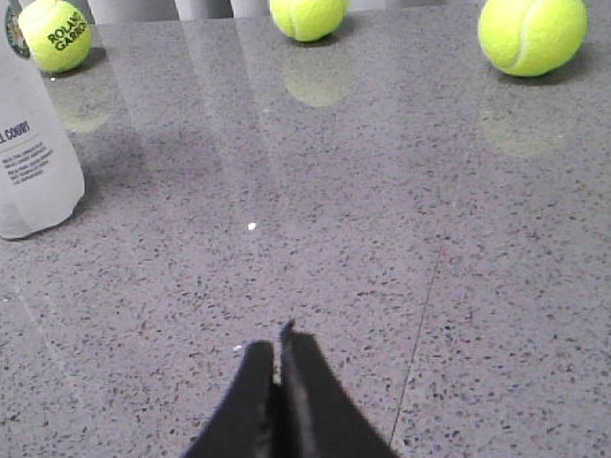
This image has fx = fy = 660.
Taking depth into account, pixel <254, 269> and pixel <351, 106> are 178 mm apart.
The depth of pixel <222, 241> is 374 mm.
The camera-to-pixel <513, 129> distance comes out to 418 mm.
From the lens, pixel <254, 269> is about 349 mm away.
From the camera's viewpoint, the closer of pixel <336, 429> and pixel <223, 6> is pixel <336, 429>.
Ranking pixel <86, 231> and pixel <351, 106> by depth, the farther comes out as pixel <351, 106>.
